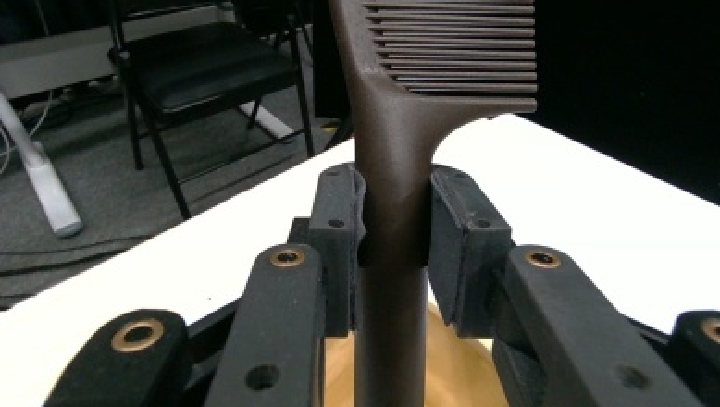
Of the brown ridged comb @ x=408, y=115 and pixel x=63, y=97, the camera is closer to the brown ridged comb @ x=408, y=115.
Of pixel x=62, y=61 and pixel x=650, y=276, the camera is closer to pixel x=650, y=276.
For pixel x=406, y=178 versus pixel x=193, y=152, the deeper object is pixel x=193, y=152.
